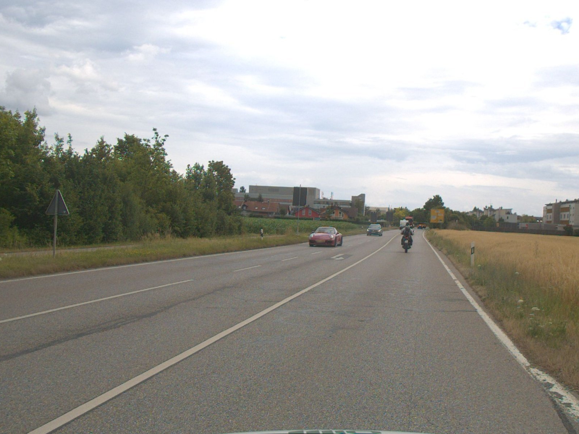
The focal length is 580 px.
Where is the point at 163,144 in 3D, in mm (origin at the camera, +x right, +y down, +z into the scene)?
(-8831, -4861, 41105)

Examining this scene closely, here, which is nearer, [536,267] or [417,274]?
[536,267]

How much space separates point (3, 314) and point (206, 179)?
42374 mm

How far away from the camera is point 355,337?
7.82m

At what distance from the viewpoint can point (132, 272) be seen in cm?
1625

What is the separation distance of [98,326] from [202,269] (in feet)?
32.2

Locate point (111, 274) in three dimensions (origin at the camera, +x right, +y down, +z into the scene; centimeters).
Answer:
(-465, 144, 1543)

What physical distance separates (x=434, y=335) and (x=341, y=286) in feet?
20.1

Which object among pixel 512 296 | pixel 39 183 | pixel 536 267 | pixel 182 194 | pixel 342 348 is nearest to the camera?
pixel 342 348

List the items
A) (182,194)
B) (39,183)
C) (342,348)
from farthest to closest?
(182,194)
(39,183)
(342,348)

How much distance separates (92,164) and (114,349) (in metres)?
27.7

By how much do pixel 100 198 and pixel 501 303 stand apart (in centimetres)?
2601

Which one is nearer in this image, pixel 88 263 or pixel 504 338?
pixel 504 338

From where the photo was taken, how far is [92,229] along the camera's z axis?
30.6 meters

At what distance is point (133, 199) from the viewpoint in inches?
1392

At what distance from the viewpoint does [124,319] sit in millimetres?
8698

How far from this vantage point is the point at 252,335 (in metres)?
7.75

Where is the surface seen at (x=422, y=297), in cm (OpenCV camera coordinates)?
(284, 164, 1241)

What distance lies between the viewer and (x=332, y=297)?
12.1 metres

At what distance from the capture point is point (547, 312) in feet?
32.9

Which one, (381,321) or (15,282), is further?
(15,282)

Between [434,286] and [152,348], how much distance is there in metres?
9.39

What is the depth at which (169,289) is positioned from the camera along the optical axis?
12523 mm
